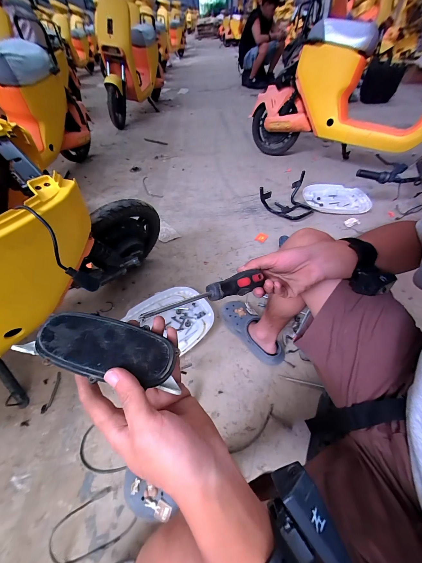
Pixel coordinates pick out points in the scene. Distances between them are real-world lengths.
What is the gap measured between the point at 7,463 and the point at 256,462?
0.650 m

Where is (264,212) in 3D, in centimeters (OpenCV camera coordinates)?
(31.2, -40.7, 130.5)

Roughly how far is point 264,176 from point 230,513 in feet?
5.872

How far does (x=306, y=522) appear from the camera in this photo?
0.172 metres

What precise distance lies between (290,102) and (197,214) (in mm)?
1163

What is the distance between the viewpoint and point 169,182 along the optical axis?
156.6 cm

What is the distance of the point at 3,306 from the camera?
20.02 inches

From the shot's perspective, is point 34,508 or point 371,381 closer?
point 371,381

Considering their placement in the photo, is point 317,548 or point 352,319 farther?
point 352,319

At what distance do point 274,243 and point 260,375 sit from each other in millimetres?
643

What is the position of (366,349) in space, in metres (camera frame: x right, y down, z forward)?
(0.263, 0.114, 0.376)

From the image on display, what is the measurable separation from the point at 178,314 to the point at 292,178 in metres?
1.384

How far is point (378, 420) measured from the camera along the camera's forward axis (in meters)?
0.327

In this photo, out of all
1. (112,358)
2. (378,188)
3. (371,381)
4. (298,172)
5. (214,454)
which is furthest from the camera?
(298,172)

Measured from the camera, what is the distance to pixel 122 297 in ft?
2.996

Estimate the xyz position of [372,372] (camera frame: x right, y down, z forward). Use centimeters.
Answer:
(26.6, 14.9, 36.6)

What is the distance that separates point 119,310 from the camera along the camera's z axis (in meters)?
0.883

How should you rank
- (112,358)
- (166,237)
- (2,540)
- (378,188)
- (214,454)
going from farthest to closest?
(378,188), (166,237), (2,540), (112,358), (214,454)

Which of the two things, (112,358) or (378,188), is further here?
(378,188)

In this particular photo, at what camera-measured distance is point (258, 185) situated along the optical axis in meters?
1.531

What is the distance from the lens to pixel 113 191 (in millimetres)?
1498

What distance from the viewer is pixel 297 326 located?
0.792 metres

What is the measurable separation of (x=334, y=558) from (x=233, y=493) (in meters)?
0.094
